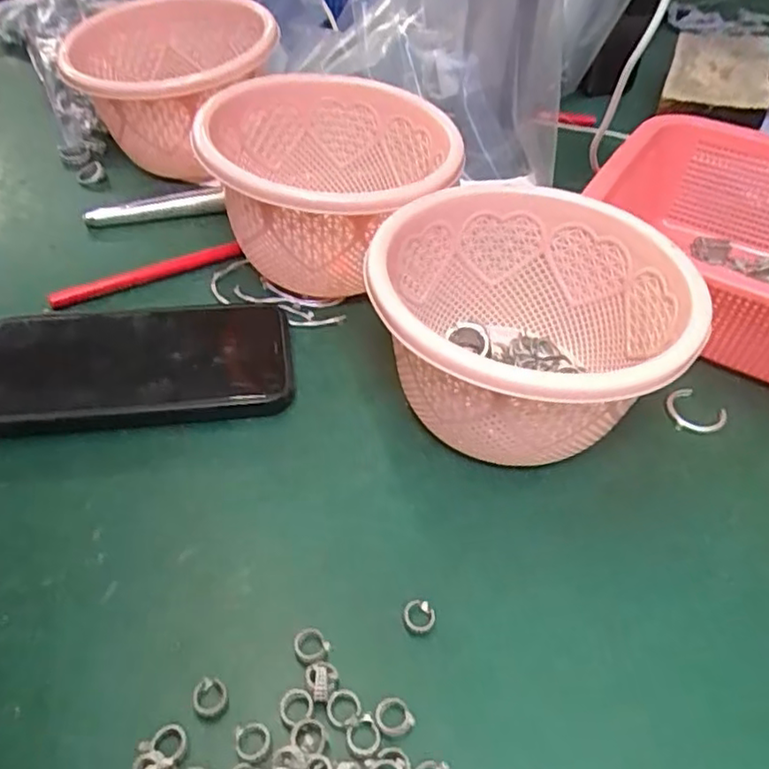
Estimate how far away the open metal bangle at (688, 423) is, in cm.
35.7
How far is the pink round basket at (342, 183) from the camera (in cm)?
39.8
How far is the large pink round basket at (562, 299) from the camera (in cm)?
32.3
